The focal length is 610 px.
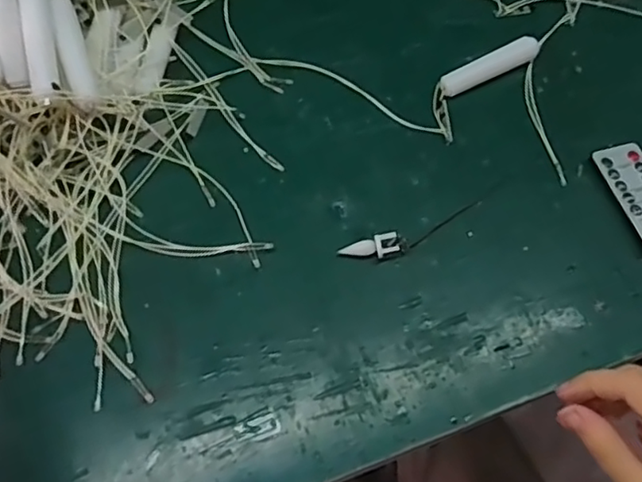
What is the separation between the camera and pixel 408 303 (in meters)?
0.396

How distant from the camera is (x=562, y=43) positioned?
0.486m

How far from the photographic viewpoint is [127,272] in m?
0.402

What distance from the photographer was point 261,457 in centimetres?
36.1

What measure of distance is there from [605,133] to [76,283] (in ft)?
1.285

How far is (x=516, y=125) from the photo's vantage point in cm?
45.5

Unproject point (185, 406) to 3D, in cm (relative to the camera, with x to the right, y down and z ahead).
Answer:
(-7.7, 9.1, 37.3)

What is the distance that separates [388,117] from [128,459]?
0.913ft

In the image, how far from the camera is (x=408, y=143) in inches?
17.56

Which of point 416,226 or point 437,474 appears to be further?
point 437,474

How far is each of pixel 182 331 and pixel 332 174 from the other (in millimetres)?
145

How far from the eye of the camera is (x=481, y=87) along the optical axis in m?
0.472

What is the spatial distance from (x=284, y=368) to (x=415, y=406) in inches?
3.13

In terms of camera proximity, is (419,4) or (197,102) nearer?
(197,102)

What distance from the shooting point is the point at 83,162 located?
429 mm

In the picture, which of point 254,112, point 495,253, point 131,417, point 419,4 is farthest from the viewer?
point 419,4

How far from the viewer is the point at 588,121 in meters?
0.461

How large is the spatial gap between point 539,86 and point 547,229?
0.418 ft

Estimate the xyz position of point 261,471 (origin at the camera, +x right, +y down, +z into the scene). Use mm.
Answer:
(-32, 120, 358)

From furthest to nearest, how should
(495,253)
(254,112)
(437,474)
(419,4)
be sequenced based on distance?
(437,474)
(419,4)
(254,112)
(495,253)

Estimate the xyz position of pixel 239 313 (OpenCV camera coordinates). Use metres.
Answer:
(-0.050, 0.042, 0.393)

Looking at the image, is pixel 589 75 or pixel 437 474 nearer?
pixel 589 75

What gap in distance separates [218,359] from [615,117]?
34.9 centimetres
